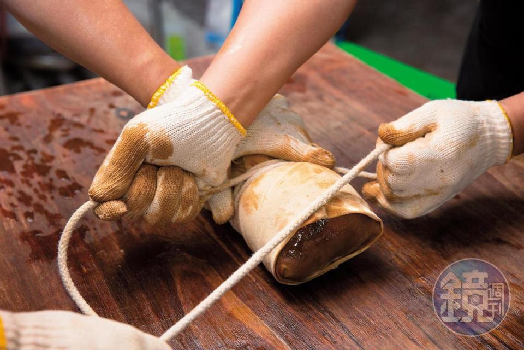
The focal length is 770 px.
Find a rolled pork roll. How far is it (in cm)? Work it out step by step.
Pixel: (314, 233)
Edge pixels: (236, 187), (367, 248)
Apparent size = sqrt((367 - 236)**2 + (248 - 187)**2) = 145 px
Actual size ~ 12.3 cm
Distance from the camera = focal length * actual size / apparent size = 770 * 12.3 / 145 = 65.3 cm
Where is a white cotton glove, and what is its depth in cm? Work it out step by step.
Pixel: (177, 155)
Edge pixels: (100, 217), (226, 109)
Apparent size = sqrt((226 - 100)**2 + (217 - 109)**2) = 166 px
Actual size ~ 14.1 cm
Distance from the camera = focal length * actual size / apparent size = 770 * 14.1 / 166 = 65.4 cm
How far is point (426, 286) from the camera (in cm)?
67.7
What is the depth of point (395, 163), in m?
0.68
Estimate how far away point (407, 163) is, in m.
0.67
